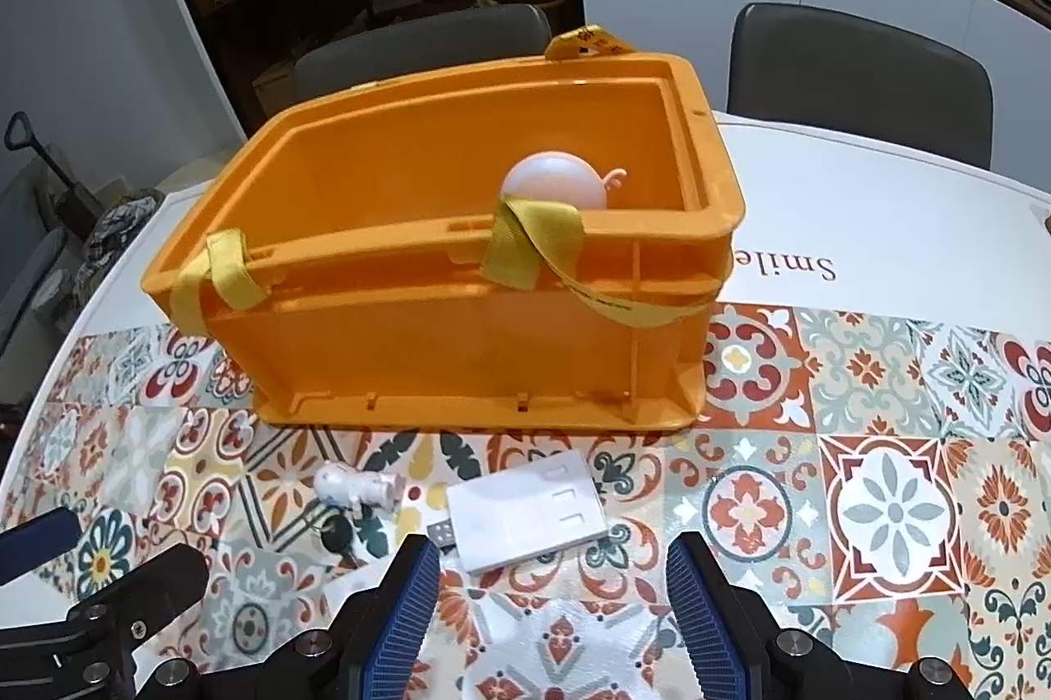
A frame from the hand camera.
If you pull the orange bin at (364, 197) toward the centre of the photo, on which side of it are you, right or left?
Right.
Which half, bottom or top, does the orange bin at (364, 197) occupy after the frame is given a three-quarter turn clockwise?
Bottom.
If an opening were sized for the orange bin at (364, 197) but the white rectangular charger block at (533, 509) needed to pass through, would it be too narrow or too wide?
Too wide.
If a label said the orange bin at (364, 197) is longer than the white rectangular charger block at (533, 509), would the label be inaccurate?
No.
